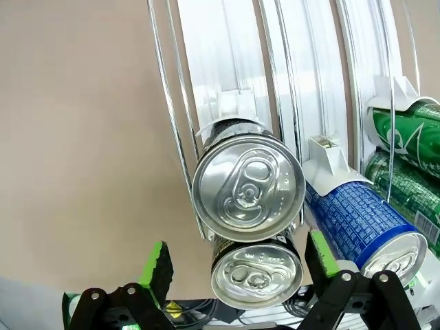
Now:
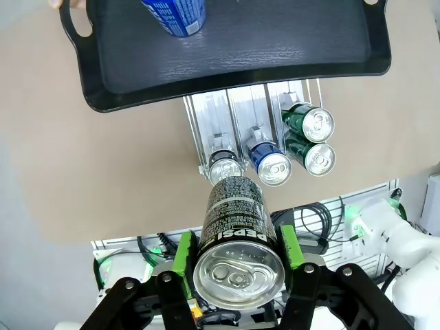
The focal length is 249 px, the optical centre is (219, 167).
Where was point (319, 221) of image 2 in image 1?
hidden
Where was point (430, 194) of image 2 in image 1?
out of view
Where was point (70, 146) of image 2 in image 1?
out of view
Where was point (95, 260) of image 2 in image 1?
[64, 294]
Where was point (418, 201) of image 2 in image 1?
out of view
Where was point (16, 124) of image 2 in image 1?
out of view
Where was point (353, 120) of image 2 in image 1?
out of view
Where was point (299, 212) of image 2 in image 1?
hidden
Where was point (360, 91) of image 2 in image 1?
out of view
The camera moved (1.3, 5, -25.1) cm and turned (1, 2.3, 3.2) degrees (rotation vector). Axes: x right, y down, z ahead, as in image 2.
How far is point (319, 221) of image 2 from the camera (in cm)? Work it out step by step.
In image 1: hidden, so can't triangulate
Depth ≈ 72.6 cm
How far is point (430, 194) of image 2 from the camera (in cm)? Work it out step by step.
In image 1: out of view, so can't triangulate
Depth ≈ 154.0 cm
